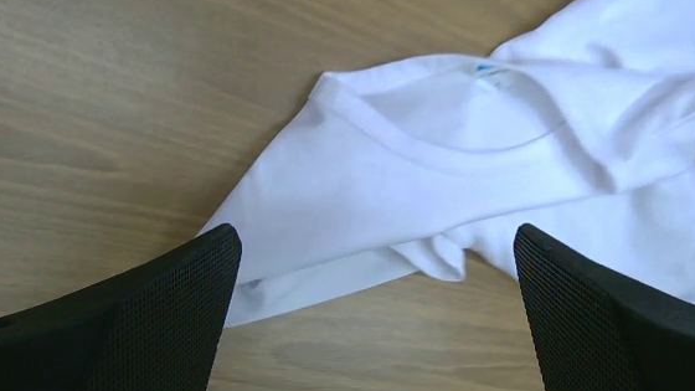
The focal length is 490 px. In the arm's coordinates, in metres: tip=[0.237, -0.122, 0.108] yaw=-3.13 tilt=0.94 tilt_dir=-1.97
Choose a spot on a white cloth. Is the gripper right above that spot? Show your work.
White cloth: at (616, 129)
Where the gripper would land: (295, 211)
Error right in the image: about 0.195 m
Error up in the image: about 0.041 m
Image right, in the arm's axes = (cos(yaw), sin(yaw)) = (cos(-3.13), sin(-3.13)) = (-1.000, -0.012)
Image up, in the arm's axes = (-sin(yaw), cos(yaw)) = (0.012, -1.000)
Move = error right * image right + error up * image up = 0.195 * (-1.000, -0.012) + 0.041 * (0.012, -1.000) = (-0.195, -0.043) m
Goal = tip + move = (0.237, -0.122) + (-0.195, -0.043) = (0.042, -0.165) m
Length of the move = sqrt((-0.195)^2 + (-0.043)^2) = 0.200 m
Lined up (within 0.02 m)? 0.200 >= 0.02, so no
